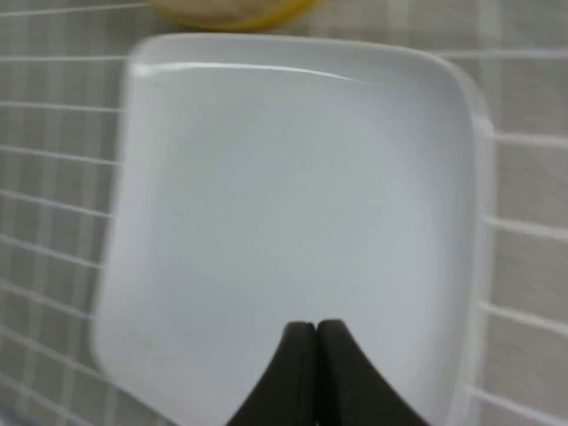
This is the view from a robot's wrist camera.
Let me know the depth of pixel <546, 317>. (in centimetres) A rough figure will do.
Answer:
26 centimetres, roughly.
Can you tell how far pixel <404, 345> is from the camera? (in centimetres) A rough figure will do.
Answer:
Roughly 30 centimetres.
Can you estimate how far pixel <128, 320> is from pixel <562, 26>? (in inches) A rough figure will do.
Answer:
Looks like 14 inches.
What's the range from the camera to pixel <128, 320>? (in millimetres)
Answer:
Roughly 418 millimetres.
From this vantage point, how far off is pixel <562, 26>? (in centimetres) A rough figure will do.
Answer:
Roughly 28 centimetres.
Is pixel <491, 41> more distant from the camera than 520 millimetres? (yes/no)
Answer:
no
